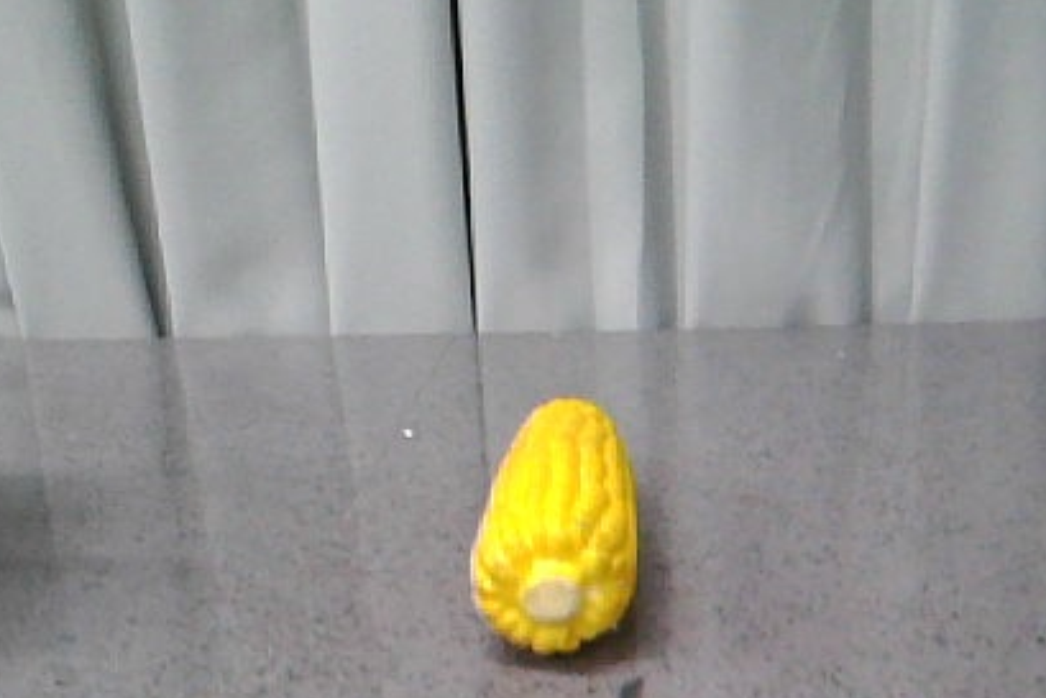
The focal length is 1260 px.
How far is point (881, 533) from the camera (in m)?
0.465
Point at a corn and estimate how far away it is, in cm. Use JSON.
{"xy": [553, 553], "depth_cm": 36.2}
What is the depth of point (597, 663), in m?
0.377
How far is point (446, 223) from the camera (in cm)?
76.2
